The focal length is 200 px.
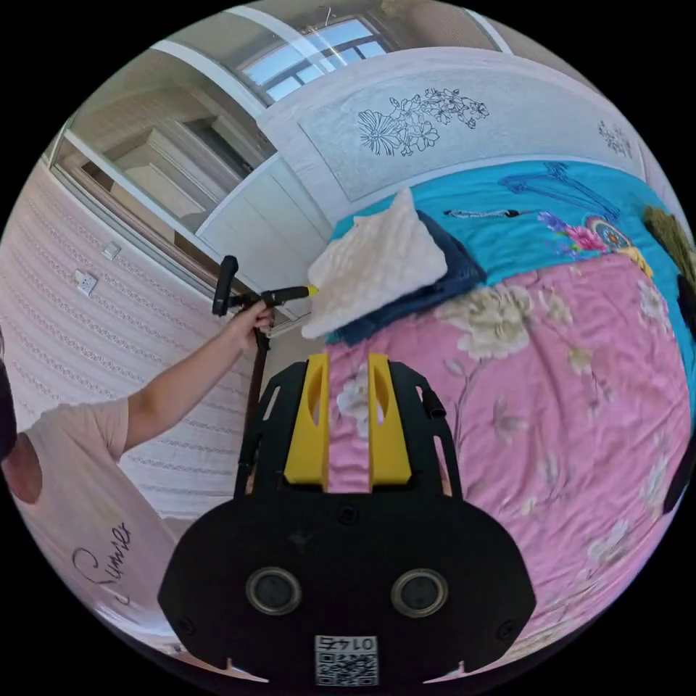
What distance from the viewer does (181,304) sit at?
39.55 inches

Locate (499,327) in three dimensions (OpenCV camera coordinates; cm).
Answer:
(29.6, -5.3, 32.6)

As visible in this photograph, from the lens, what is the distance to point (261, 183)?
0.665 m

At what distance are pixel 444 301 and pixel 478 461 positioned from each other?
0.318 m

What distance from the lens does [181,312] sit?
1.004 metres

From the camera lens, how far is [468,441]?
0.267 meters

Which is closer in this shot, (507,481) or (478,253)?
(507,481)

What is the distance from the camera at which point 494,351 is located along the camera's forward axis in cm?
31.2

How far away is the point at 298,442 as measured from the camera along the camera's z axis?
0.069 metres

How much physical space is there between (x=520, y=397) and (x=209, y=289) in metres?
1.637

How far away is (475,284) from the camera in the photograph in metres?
0.371

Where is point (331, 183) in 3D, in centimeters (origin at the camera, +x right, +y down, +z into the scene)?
(-5.5, -63.7, 60.5)

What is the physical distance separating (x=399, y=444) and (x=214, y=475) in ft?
5.480

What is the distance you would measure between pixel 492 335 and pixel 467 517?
1.256 feet

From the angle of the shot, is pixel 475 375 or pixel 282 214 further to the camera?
pixel 282 214

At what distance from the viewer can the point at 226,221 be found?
0.790m

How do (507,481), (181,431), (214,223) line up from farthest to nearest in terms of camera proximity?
(181,431)
(214,223)
(507,481)

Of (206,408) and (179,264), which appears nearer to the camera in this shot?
(179,264)

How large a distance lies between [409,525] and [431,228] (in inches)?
17.73

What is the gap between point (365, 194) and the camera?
639 mm

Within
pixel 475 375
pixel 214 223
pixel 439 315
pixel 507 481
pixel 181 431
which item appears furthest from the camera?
pixel 181 431

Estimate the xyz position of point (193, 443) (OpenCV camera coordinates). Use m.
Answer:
(-1.018, 0.589, 1.063)

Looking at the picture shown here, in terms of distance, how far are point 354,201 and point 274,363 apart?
1.330 metres
